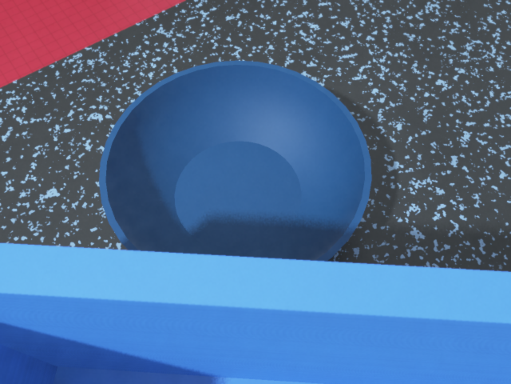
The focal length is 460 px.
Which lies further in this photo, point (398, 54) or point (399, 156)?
point (398, 54)

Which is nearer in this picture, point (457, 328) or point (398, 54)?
point (457, 328)

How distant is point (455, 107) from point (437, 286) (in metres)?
0.20

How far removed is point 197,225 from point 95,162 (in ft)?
0.23

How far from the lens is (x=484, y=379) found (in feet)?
0.52

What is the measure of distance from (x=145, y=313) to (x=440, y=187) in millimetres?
190

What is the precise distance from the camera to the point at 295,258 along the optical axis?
207 mm

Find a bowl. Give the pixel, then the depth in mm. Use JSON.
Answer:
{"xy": [236, 166], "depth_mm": 245}

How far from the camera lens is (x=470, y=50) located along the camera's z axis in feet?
0.96

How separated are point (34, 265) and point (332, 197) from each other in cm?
15.3

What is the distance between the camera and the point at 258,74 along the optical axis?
24.1 cm

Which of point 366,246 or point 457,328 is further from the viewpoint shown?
point 366,246

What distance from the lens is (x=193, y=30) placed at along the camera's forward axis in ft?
0.99

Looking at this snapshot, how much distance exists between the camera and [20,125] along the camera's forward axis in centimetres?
26.4

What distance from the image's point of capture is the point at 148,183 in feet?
0.76

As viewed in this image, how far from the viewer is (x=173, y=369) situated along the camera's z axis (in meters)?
0.18

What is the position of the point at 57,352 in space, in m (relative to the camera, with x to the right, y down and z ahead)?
(-0.070, 0.057, 0.162)

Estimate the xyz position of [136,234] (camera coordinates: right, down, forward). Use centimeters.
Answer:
(-5.3, 1.9, 20.4)
